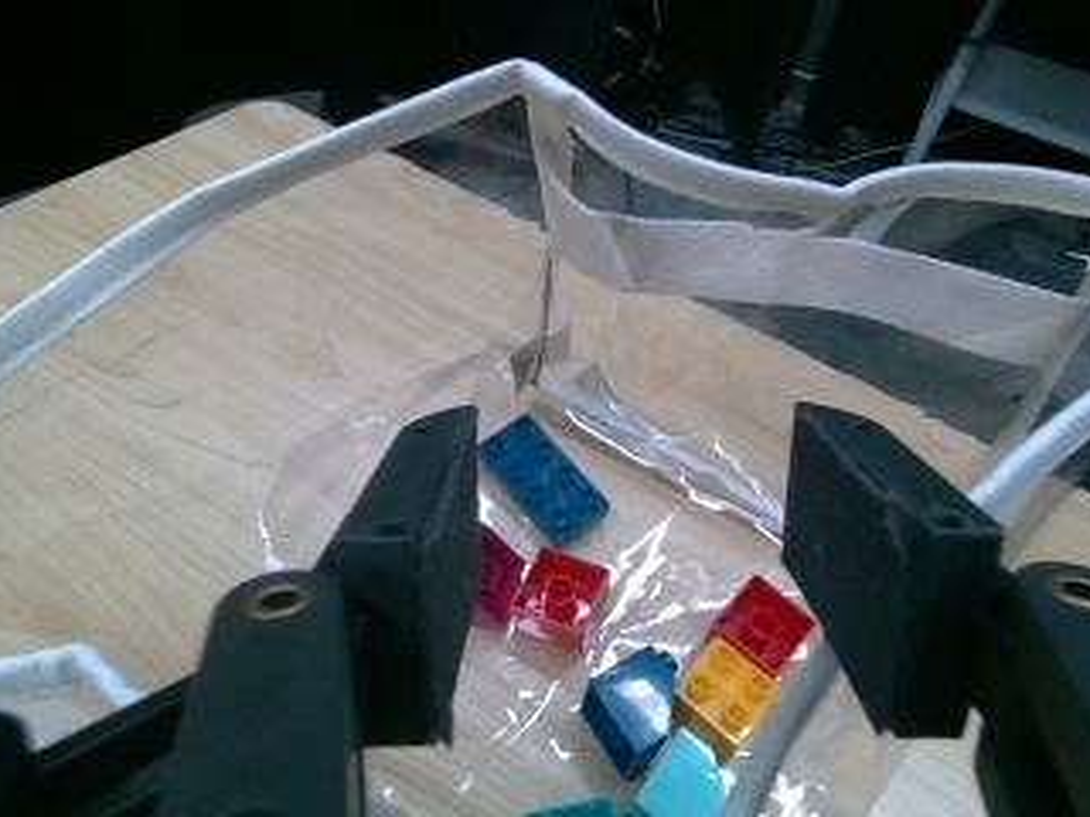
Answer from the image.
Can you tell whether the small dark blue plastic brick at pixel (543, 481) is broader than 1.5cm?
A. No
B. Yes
B

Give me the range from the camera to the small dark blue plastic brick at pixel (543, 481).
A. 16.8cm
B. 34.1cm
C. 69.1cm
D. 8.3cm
B

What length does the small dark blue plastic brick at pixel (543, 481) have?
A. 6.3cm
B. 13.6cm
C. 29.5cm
A

